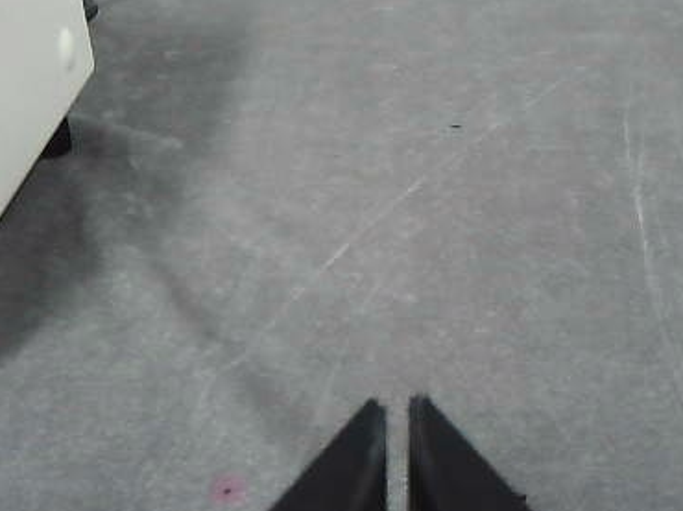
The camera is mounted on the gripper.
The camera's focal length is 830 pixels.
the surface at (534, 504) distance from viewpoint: 9.7 inches
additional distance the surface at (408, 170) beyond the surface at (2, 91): 3.5 inches
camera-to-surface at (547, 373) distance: 11.4 inches
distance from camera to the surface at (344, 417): 10.8 inches
